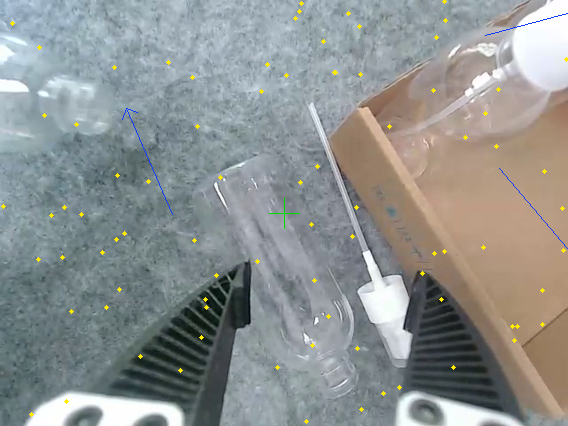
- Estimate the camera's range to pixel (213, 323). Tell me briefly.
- I'd say 108 mm.
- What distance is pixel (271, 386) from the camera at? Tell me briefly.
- Its depth is about 220 mm.
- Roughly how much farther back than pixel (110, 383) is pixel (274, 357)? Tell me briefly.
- Around 139 mm deeper.
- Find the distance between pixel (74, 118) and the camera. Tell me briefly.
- It's roughly 227 mm from the lens.
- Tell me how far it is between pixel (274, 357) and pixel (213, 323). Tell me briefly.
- It comes to 124 mm.
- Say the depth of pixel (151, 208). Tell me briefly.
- Looks like 225 mm.
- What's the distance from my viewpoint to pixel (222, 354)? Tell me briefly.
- It's 104 mm away.
